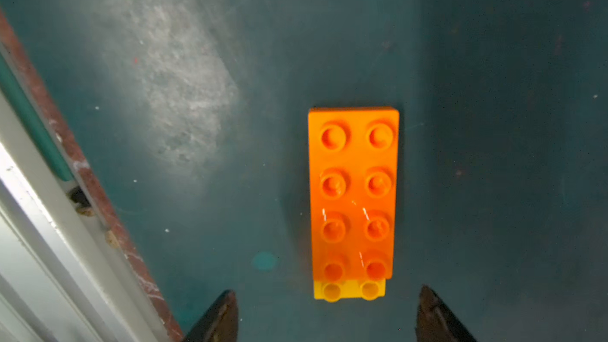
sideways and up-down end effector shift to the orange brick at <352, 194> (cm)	1.3 right and 2.3 up
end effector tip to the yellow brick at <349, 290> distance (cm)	2.8
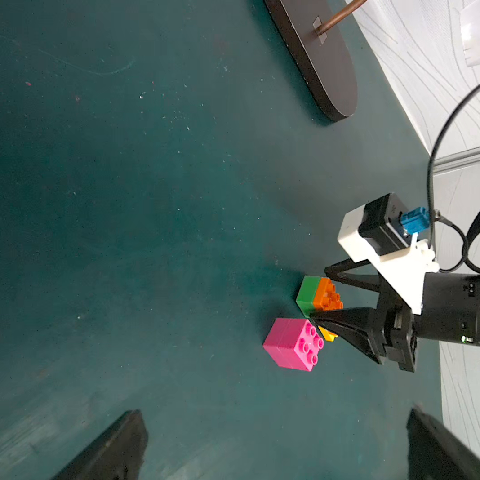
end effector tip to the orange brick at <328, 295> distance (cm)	21.4
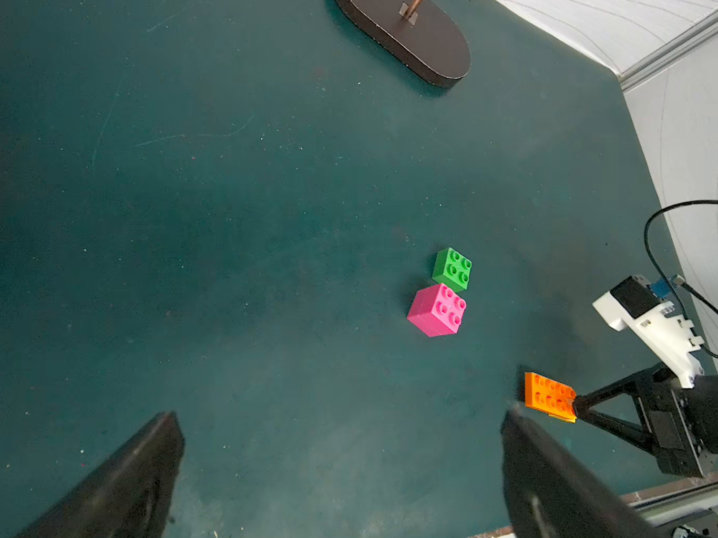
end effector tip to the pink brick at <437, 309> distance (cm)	23.0
